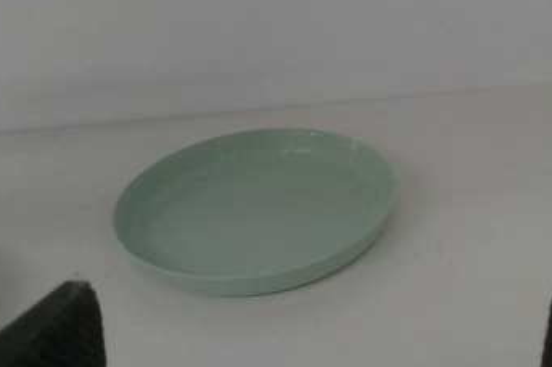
The straight-line distance between the gripper tips and the pale mint green bowl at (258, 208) is 36.9 cm.
